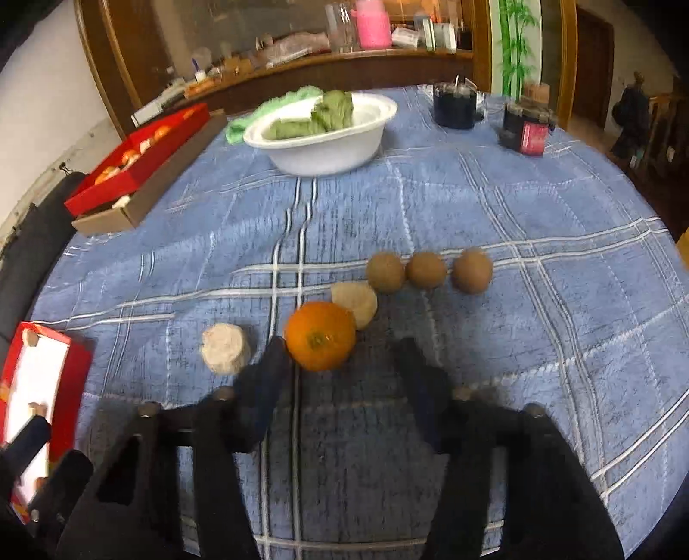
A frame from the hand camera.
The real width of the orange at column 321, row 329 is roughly 3 centimeters.
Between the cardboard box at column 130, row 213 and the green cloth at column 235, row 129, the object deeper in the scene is the green cloth.
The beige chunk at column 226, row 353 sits 12 centimeters from the camera.
